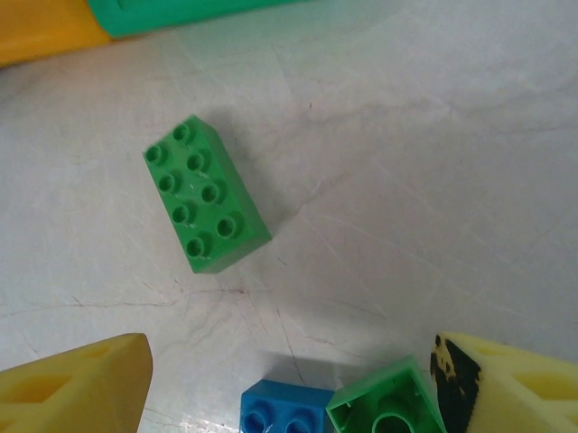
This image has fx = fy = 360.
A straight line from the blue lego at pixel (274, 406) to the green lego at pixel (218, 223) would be 7.1 centimeters long.
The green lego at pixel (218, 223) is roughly 3.4 centimeters across.
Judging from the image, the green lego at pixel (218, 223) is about 6.3 centimeters long.
